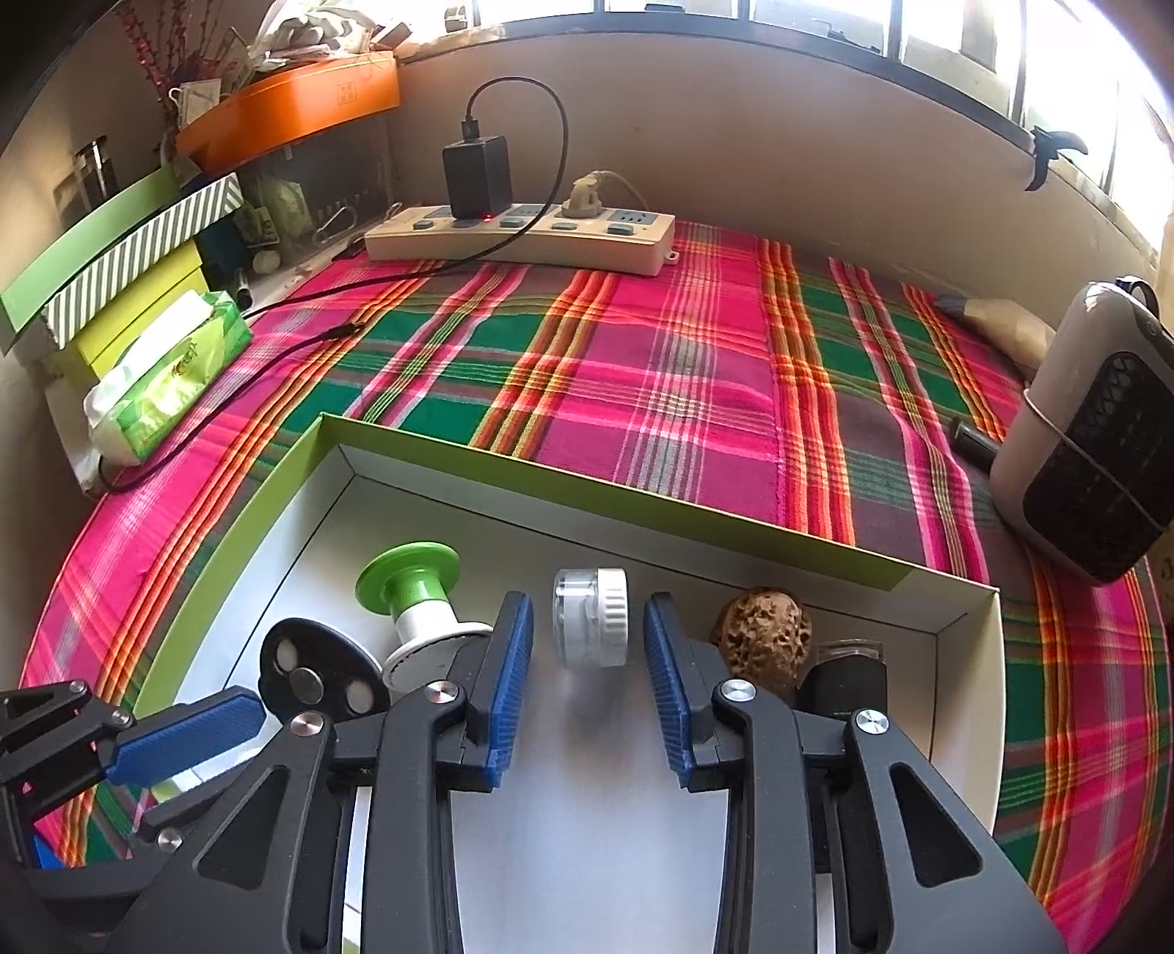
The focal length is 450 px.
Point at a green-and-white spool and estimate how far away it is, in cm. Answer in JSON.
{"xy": [412, 595], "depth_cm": 11.2}
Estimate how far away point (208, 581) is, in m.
0.106
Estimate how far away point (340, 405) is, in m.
0.203
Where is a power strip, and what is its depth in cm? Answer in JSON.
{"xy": [575, 247], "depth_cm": 27.6}
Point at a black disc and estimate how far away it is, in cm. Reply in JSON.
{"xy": [316, 674], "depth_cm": 9.8}
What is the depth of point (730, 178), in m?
0.329
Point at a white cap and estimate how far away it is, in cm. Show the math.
Location: (588, 627)
Endpoints: (552, 618), (628, 618)
Size in pixels = 628 - 552 = 76 px
Physical size ~ 1.9 cm
Depth = focal length * physical size / size in pixels = 450 * 1.9 / 76 = 11.2 cm
